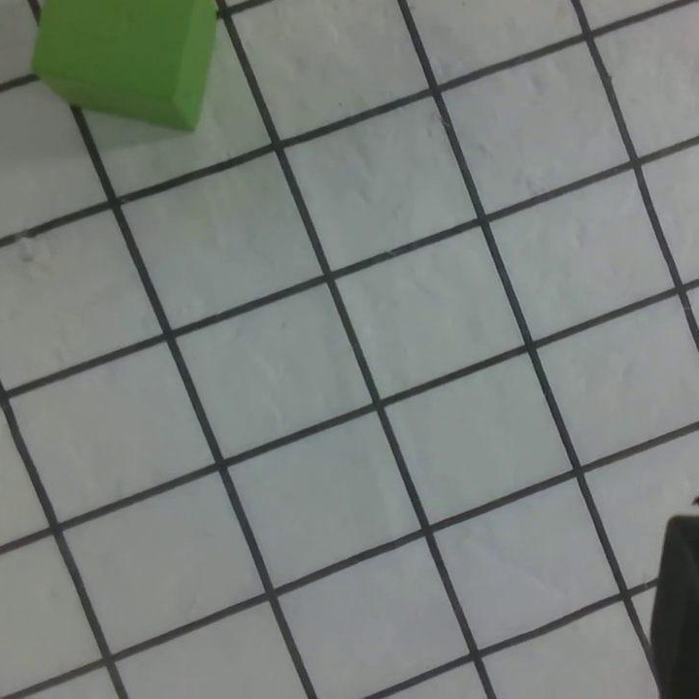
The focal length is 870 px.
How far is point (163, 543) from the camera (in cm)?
24.5
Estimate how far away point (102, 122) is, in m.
0.246
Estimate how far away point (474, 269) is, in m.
0.256
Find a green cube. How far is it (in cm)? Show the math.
Pixel: (129, 59)
Edge pixels: (32, 73), (209, 73)
Size in pixels = 209 - 32 = 177 px
Physical size ~ 4.6 cm
Depth = focal length * physical size / size in pixels = 870 * 4.6 / 177 = 22.6 cm
